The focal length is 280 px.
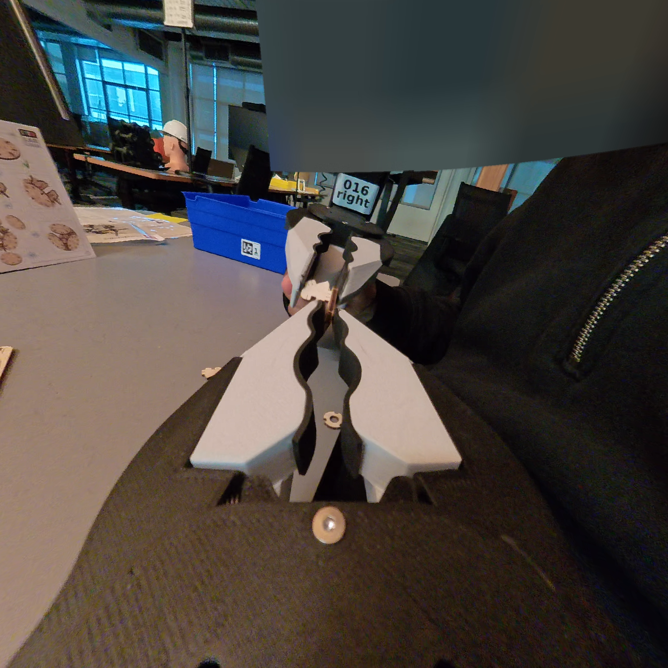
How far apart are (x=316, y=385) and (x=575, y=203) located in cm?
24.9

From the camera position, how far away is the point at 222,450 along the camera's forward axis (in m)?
0.067

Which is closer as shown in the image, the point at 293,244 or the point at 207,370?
the point at 293,244

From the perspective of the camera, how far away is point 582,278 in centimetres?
17.4

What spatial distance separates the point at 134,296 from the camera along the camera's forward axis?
13.67 inches

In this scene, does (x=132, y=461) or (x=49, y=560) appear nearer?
(x=132, y=461)

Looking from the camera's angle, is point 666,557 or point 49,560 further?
point 49,560

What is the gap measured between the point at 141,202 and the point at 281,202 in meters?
2.127

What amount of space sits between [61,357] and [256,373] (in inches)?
9.71

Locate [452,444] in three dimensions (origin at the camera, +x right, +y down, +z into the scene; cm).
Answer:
(2.9, 2.7, 6.8)

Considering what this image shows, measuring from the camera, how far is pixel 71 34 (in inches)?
194.17

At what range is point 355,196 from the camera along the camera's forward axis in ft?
0.867

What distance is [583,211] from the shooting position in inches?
7.79

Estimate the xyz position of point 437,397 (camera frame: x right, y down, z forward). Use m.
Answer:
(0.030, 0.019, 0.081)

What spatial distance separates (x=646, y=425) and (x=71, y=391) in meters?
0.333

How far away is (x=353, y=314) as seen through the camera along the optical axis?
0.297 meters

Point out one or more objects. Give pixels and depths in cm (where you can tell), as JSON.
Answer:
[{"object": "blue bin", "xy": [231, 231], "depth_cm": 52.2}, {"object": "thin wooden disc", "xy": [328, 311]}]

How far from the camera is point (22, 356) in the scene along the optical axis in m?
0.224
